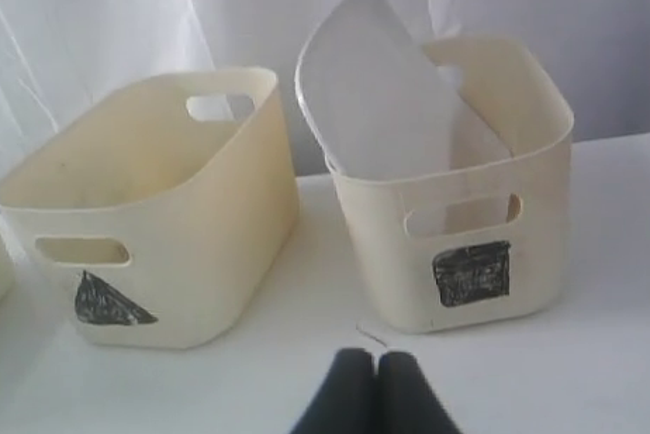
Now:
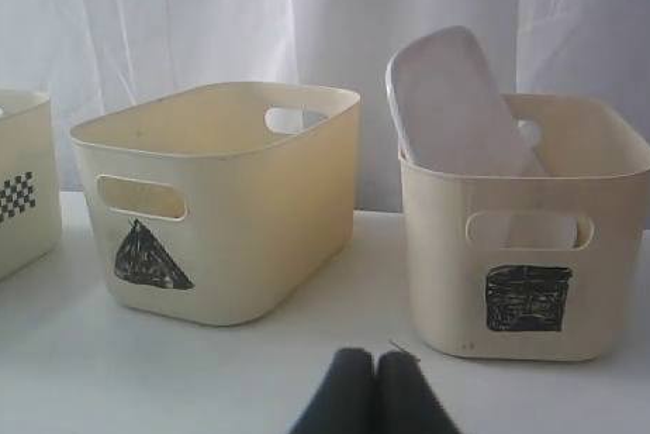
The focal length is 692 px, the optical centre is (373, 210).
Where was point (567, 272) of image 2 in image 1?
[506, 244]
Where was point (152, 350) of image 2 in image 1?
[135, 385]
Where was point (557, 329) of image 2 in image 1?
[505, 292]
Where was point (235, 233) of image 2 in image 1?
[185, 264]
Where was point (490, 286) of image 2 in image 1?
[437, 271]
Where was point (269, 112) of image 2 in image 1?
[189, 101]
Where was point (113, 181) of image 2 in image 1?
[51, 239]
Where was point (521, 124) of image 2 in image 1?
[442, 70]
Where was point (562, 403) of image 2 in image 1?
[522, 363]
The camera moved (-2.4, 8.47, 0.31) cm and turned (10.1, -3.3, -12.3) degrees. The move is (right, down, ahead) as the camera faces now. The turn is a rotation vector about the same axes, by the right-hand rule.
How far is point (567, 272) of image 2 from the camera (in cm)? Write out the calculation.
In image 1: (506, 244)
Lens distortion: small
Corrected for the turn = (506, 244) rotated by (-10.1, 3.3, 12.3) degrees = (528, 402)
Shift in y = 402 - 272 = 130 px
Pixels from centre = 402 - 210 = 192 px
Depth = (focal length · move down - pixels from centre · move ahead) / shift = (692 · 8.47 - 192 · 0.31) / 130 = (5861.24 - 59.52) / 130 = 5801.72 / 130 = 44.6 cm
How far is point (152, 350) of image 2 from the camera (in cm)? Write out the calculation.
In image 1: (135, 385)
Lens distortion: small
Corrected for the turn = (135, 385) rotated by (-10.1, 3.3, 12.3) degrees = (121, 462)
Shift in y = 462 - 350 = 112 px
Pixels from centre = 462 - 210 = 252 px
Depth = (focal length · move down - pixels from centre · move ahead) / shift = (692 · 8.47 - 252 · 0.31) / 112 = (5861.24 - 78.12) / 112 = 5783.12 / 112 = 51.6 cm
